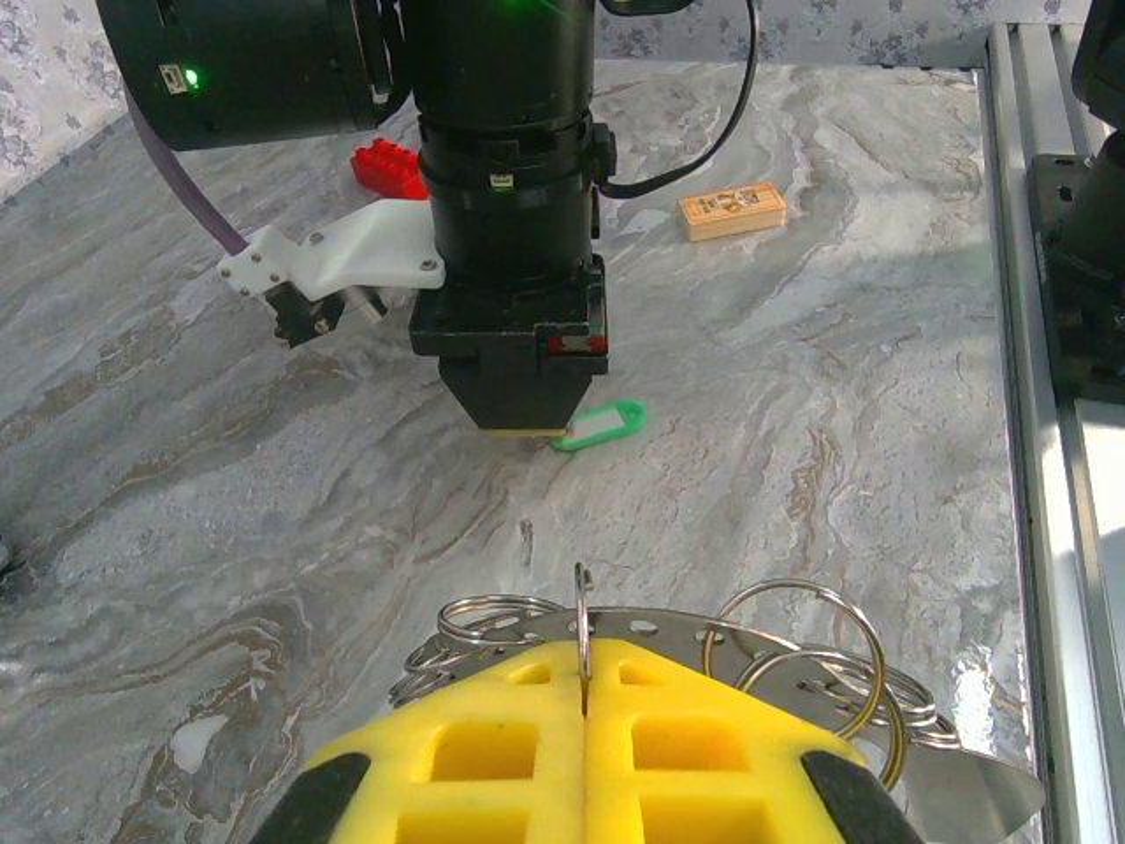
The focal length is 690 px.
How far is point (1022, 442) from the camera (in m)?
0.308
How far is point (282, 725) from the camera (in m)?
0.263
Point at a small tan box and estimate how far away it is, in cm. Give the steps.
Pixel: (751, 206)
Edges: (685, 219), (782, 202)
Size in pixels = √((782 - 685)² + (219 - 202)²) = 98 px
Actual size ≈ 6.0 cm
Depth = focal length × actual size / size in pixels = 690 × 6.0 / 98 = 42.2 cm
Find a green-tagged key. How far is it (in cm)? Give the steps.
Pixel: (619, 421)
Edges: (556, 438), (646, 411)
Size in pixels = √((646 - 556)² + (438 - 411)²) = 94 px
Actual size ≈ 4.6 cm
Depth = focal length × actual size / size in pixels = 690 × 4.6 / 94 = 33.8 cm
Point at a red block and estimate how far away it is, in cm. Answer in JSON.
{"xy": [384, 167], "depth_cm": 48.0}
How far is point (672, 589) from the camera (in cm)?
28.1
